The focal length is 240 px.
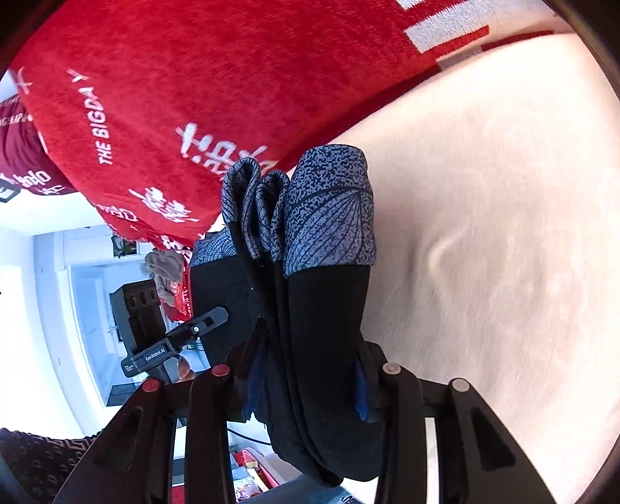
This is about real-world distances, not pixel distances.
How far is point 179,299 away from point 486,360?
5.270 ft

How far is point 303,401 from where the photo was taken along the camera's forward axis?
0.092 meters

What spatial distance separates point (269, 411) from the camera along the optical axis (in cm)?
11.2

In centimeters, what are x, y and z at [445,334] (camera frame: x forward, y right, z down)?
(13.0, 9.2, 4.5)

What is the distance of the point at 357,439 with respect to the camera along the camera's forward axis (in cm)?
8.9

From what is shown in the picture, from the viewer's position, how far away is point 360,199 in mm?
85

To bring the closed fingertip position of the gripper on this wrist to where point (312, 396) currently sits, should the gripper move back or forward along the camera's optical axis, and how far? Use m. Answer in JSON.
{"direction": "back", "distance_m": 0.039}

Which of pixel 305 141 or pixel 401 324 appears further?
pixel 305 141

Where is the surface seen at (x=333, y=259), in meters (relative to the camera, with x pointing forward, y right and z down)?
(0.083, 0.010, -0.002)

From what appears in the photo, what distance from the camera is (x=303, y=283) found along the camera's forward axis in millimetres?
88

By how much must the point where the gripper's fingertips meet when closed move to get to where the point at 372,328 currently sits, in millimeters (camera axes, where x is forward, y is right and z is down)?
(56, 55, 16)

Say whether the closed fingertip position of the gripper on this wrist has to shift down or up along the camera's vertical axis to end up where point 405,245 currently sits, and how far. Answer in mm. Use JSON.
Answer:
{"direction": "up", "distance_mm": 50}

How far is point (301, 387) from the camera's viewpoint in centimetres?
9.2

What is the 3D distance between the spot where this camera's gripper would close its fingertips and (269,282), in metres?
0.041

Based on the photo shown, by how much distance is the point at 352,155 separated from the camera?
0.085m

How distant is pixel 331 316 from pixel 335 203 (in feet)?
0.135

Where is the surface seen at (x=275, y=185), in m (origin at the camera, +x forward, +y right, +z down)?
(0.103, -0.013, -0.035)

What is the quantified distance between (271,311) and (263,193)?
5.2 centimetres

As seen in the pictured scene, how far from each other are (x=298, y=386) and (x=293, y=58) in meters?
0.212

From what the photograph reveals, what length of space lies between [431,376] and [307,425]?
9.9cm

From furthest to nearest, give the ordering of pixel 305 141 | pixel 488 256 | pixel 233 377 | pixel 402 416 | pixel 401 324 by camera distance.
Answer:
pixel 305 141 → pixel 401 324 → pixel 488 256 → pixel 233 377 → pixel 402 416

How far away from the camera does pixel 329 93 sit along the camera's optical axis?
162 millimetres

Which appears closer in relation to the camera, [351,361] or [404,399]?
[404,399]

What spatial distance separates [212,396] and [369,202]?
8.7 centimetres

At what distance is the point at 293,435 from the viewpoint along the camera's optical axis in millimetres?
101

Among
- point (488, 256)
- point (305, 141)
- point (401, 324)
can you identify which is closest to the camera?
point (488, 256)
